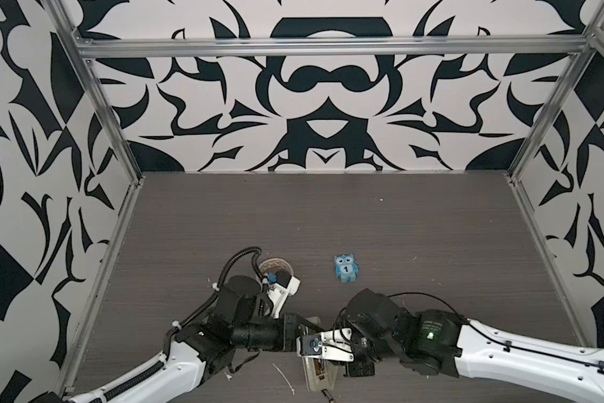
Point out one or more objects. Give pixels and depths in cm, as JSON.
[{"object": "blue owl toy block", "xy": [345, 266], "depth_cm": 100.4}]
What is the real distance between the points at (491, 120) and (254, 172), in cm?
71.3
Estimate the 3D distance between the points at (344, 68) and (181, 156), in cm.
55.6
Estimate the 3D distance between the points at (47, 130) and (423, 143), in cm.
96.8
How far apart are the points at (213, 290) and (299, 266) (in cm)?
37.7
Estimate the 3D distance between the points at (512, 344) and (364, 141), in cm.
78.9
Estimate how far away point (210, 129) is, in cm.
114.0
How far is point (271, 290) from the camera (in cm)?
75.8
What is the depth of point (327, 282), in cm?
99.7
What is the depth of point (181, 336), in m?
0.61
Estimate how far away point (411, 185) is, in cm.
123.4
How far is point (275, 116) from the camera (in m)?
1.12
